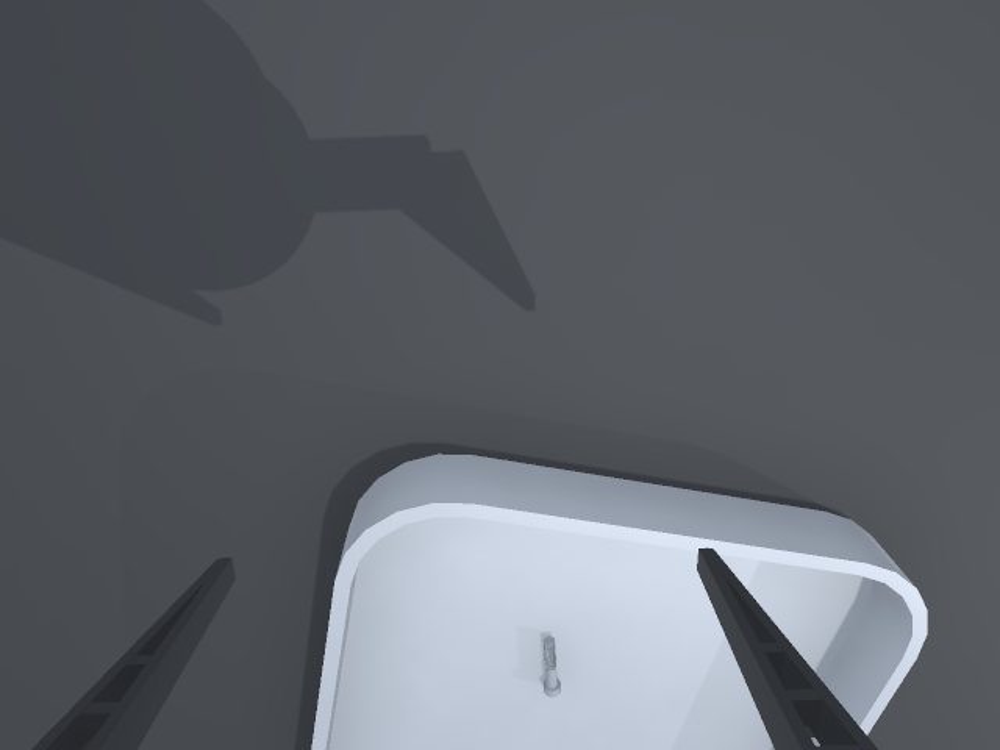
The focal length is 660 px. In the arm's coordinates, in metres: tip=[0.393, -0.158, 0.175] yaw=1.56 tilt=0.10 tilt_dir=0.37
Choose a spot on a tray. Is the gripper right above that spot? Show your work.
Tray: at (600, 605)
Going straight down, the gripper lands at: (467, 364)
Error right in the picture ≈ 0.051 m
Error up in the picture ≈ -0.113 m
Picture right, in the arm's axes = (cos(yaw), sin(yaw)) = (cos(1.56), sin(1.56)) = (0.011, 1.000)
Picture up, in the arm's axes = (-sin(yaw), cos(yaw)) = (-1.000, 0.011)
Move = error right × picture right + error up × picture up = 0.051 × (0.011, 1.000) + (-0.113) × (-1.000, 0.011) = (0.114, 0.050) m
Target = tip + move = (0.393, -0.158) + (0.114, 0.050) = (0.507, -0.108) m
Length of the move = √(0.114² + 0.050²) = 0.124 m
Lined up (within 0.02 m)? 0.124 ≥ 0.02, so no
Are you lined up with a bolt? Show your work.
Bolt: at (550, 669)
Going straight down, the gripper lands at: (467, 364)
Error right in the picture ≈ 0.030 m
Error up in the picture ≈ -0.143 m
Picture right, in the arm's axes = (cos(yaw), sin(yaw)) = (cos(1.56), sin(1.56)) = (0.011, 1.000)
Picture up, in the arm's axes = (-sin(yaw), cos(yaw)) = (-1.000, 0.011)
Move = error right × picture right + error up × picture up = 0.030 × (0.011, 1.000) + (-0.143) × (-1.000, 0.011) = (0.143, 0.028) m
Target = tip + move = (0.393, -0.158) + (0.143, 0.028) = (0.536, -0.130) m
Length of the move = √(0.143² + 0.028²) = 0.146 m
Lined up (within 0.02 m)? 0.146 ≥ 0.02, so no
